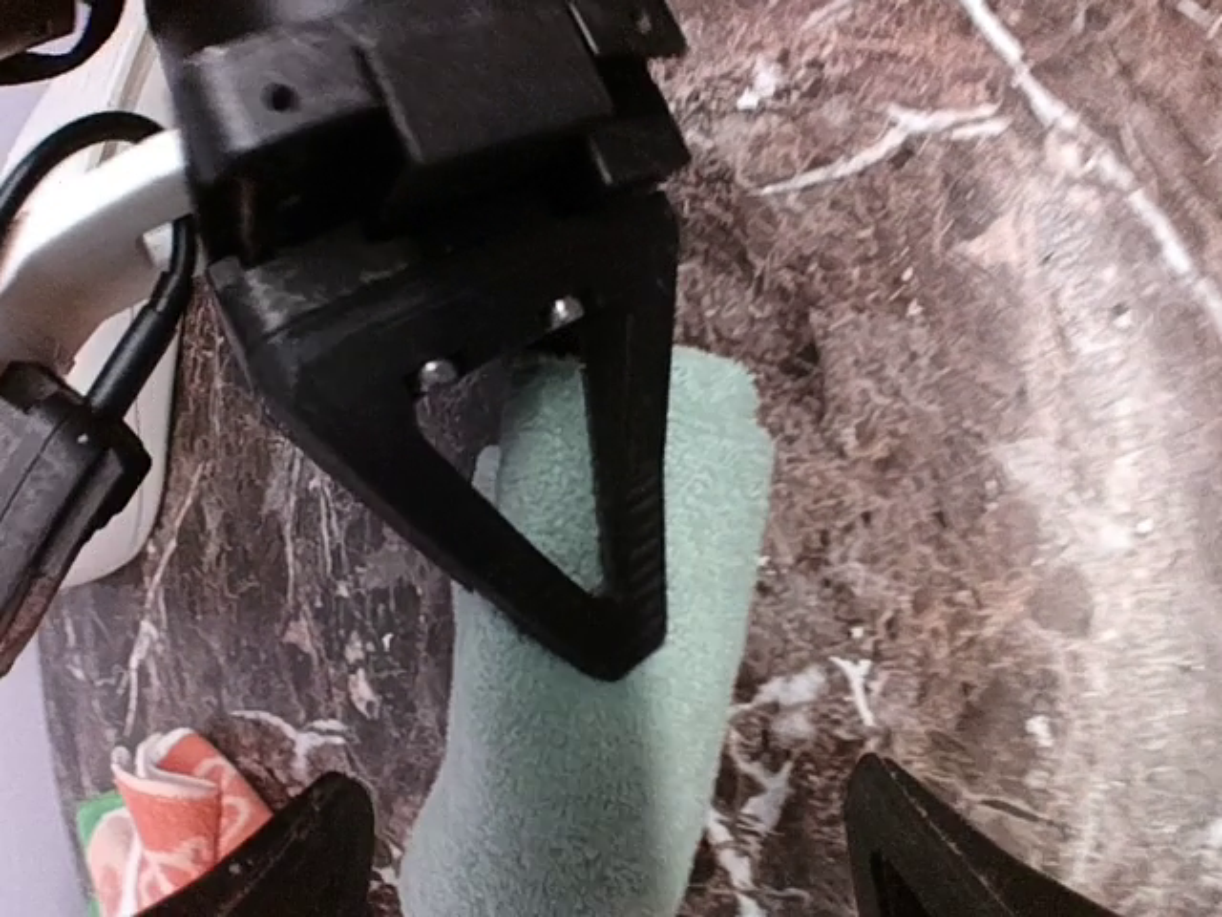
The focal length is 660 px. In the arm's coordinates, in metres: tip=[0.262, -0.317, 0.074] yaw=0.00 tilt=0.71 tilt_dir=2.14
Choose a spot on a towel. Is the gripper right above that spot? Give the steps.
Towel: at (566, 807)
Where the gripper would land: (642, 783)
Error right in the image ~ -0.012 m
Error up in the image ~ -0.004 m
Image right, in the arm's axes = (cos(yaw), sin(yaw)) = (cos(0.00), sin(0.00)) = (1.000, 0.000)
Image up, in the arm's axes = (-sin(yaw), cos(yaw)) = (0.000, 1.000)
Move = error right * image right + error up * image up = -0.012 * (1.000, 0.000) + (-0.004) * (0.000, 1.000) = (-0.012, -0.004) m
Goal = tip + move = (0.262, -0.317) + (-0.012, -0.004) = (0.250, -0.321) m
Length of the move = sqrt((-0.012)**2 + (-0.004)**2) = 0.013 m
Lined up (within 0.02 m)? 0.013 < 0.02, so yes
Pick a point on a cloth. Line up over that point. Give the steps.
Cloth: at (184, 807)
Where the gripper would land: (642, 783)
Error right in the image ~ -0.187 m
Error up in the image ~ -0.055 m
Image right, in the arm's axes = (cos(yaw), sin(yaw)) = (cos(0.00), sin(0.00)) = (1.000, 0.000)
Image up, in the arm's axes = (-sin(yaw), cos(yaw)) = (0.000, 1.000)
Move = error right * image right + error up * image up = -0.187 * (1.000, 0.000) + (-0.055) * (0.000, 1.000) = (-0.187, -0.055) m
Goal = tip + move = (0.262, -0.317) + (-0.187, -0.055) = (0.075, -0.372) m
Length of the move = sqrt((-0.187)**2 + (-0.055)**2) = 0.195 m
Lined up before moving (within 0.02 m)? 0.195 >= 0.02, so no
